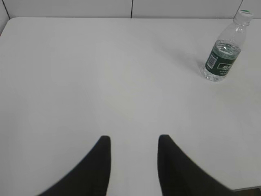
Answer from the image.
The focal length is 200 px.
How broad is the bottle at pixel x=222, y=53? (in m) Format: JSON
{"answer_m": 0.055}
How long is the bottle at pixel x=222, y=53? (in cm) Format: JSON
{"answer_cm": 17.0}
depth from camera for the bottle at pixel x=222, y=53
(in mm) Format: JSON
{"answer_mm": 458}
